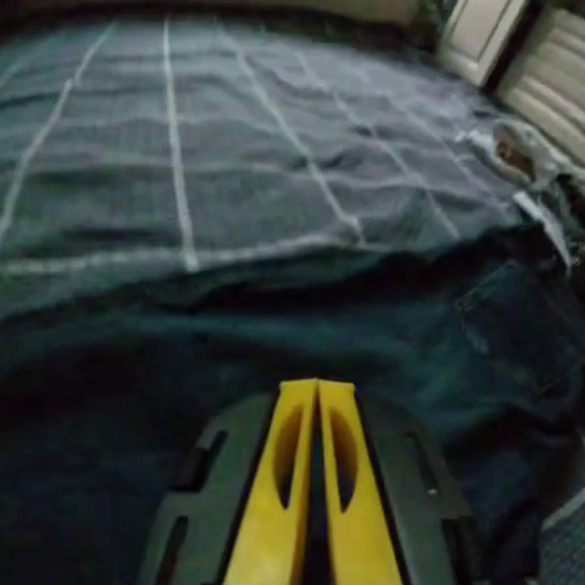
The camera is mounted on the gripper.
the surface at (359, 141) vs the surface at (227, 150) depth delta: 0.200 m
spatial distance the surface at (423, 221) to the surface at (108, 272): 0.532 m
est. distance the surface at (227, 150) to the surface at (89, 246): 0.334 m
